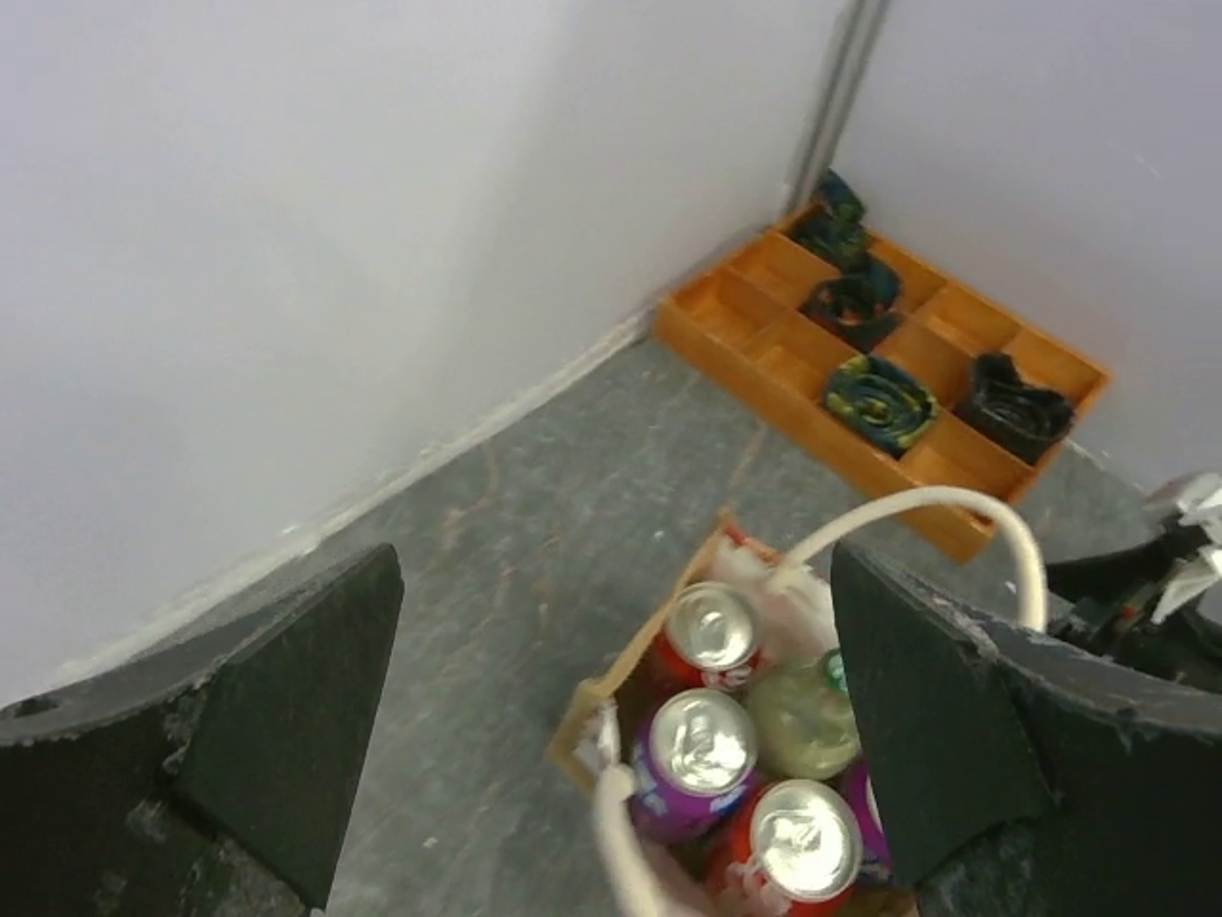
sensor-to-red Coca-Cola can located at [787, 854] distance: 35.8 cm
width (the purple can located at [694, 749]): 6.2 cm
